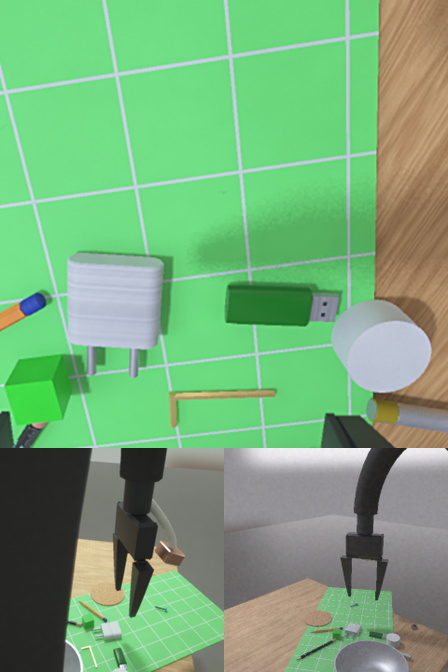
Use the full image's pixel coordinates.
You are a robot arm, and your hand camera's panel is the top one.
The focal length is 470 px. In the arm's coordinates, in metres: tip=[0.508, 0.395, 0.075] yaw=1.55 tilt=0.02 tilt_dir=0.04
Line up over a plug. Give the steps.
Plug: pixel (113, 304)
Where the gripper would land: (168, 263)
Error right in the picture ≈ -0.023 m
Error up in the picture ≈ -0.013 m
Picture right, in the arm's axes = (cos(yaw), sin(yaw)) = (cos(1.55), sin(1.55)) = (0.021, 1.000)
Picture up, in the arm's axes = (-sin(yaw), cos(yaw)) = (-1.000, 0.021)
Move = error right · picture right + error up · picture up = -0.023 · (0.021, 1.000) + (-0.013) · (-1.000, 0.021) = (0.013, -0.023) m
New position = tip + move = (0.508, 0.395) + (0.013, -0.023) = (0.521, 0.372) m
Distance to move = √(0.013² + (-0.023)²) = 0.026 m
Lined up before moving (within 0.02 m)? 0.026 ≥ 0.02, so no
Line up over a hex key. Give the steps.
Hex key: pixel (212, 396)
Where the gripper would land: (168, 263)
Error right in the picture ≈ 0.021 m
Error up in the picture ≈ -0.067 m
Picture right, in the arm's axes = (cos(yaw), sin(yaw)) = (cos(1.55), sin(1.55)) = (0.021, 1.000)
Picture up, in the arm's axes = (-sin(yaw), cos(yaw)) = (-1.000, 0.021)
Move = error right · picture right + error up · picture up = 0.021 · (0.021, 1.000) + (-0.067) · (-1.000, 0.021) = (0.067, 0.020) m
New position = tip + move = (0.508, 0.395) + (0.067, 0.020) = (0.575, 0.415) m
Distance to move = √(0.067² + 0.020²) = 0.070 m
Lined up before moving (within 0.02 m)? 0.070 ≥ 0.02, so no
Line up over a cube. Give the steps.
Cube: pixel (38, 389)
Where the gripper would land: (168, 263)
Error right in the picture ≈ -0.055 m
Error up in the picture ≈ -0.050 m
Picture right, in the arm's axes = (cos(yaw), sin(yaw)) = (cos(1.55), sin(1.55)) = (0.021, 1.000)
Picture up, in the arm's axes = (-sin(yaw), cos(yaw)) = (-1.000, 0.021)
Move = error right · picture right + error up · picture up = -0.055 · (0.021, 1.000) + (-0.050) · (-1.000, 0.021) = (0.049, -0.056) m
New position = tip + move = (0.508, 0.395) + (0.049, -0.056) = (0.557, 0.339) m
Distance to move = √(0.049² + (-0.056)²) = 0.074 m
Lined up before moving (within 0.02 m)? 0.074 ≥ 0.02, so no
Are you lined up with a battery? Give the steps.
Battery: pixel (416, 416)
Where the gripper would land: (168, 263)
Error right in the picture ≈ 0.116 m
Error up in the picture ≈ -0.072 m
Picture right, in the arm's axes = (cos(yaw), sin(yaw)) = (cos(1.55), sin(1.55)) = (0.021, 1.000)
Picture up, in the arm's axes = (-sin(yaw), cos(yaw)) = (-1.000, 0.021)
Move = error right · picture right + error up · picture up = 0.116 · (0.021, 1.000) + (-0.072) · (-1.000, 0.021) = (0.074, 0.114) m
New position = tip + move = (0.508, 0.395) + (0.074, 0.114) = (0.582, 0.509) m
Distance to move = √(0.074² + 0.114²) = 0.136 m
Lined up (within 0.02 m)? 0.136 ≥ 0.02, so no
